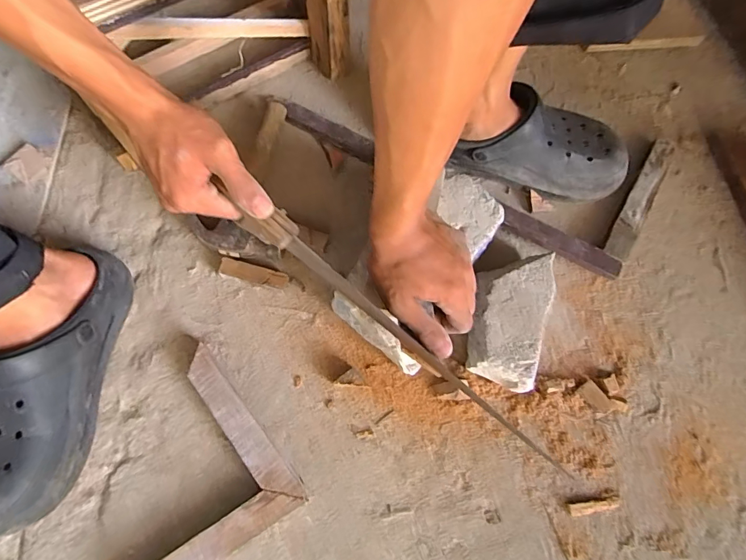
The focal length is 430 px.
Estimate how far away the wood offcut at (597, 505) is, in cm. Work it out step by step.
Opposite edges: (568, 510), (620, 502)
Actual size ≈ 5.3 cm
Apparent size = √((620 − 568)² + (510 − 502)²) = 53 px
Distance = focal length × actual size ÷ apparent size = 430 × 5.3 ÷ 53 = 43.0 cm
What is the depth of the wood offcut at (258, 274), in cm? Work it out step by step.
Opposite edges: (219, 263), (288, 283)
Actual size ≈ 8.4 cm
Apparent size = √((288 − 219)² + (283 − 263)²) = 72 px
Distance = focal length × actual size ÷ apparent size = 430 × 8.4 ÷ 72 = 50.2 cm
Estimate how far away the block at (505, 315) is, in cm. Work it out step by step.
Opposite edges: (535, 255), (514, 392)
Actual size ≈ 15.2 cm
Apparent size = √((535 − 514)² + (392 − 255)²) = 139 px
Distance = focal length × actual size ÷ apparent size = 430 × 15.2 ÷ 139 = 47.0 cm
